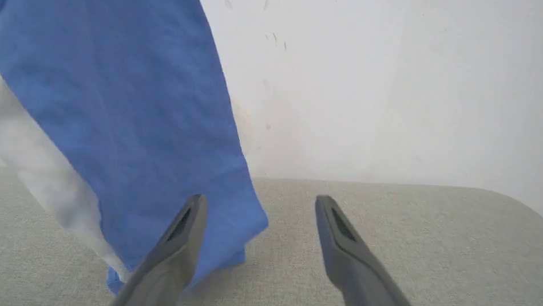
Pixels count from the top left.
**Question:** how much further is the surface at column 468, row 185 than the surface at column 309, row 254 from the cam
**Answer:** 0.324 m

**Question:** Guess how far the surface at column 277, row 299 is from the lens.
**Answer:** 0.245 m

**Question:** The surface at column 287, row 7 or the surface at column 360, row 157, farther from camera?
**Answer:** The surface at column 360, row 157

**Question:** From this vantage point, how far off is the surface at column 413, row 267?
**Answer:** 0.292 m

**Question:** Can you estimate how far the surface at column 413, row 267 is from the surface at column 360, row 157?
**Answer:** 0.329 m

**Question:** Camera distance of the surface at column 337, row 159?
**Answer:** 0.603 m

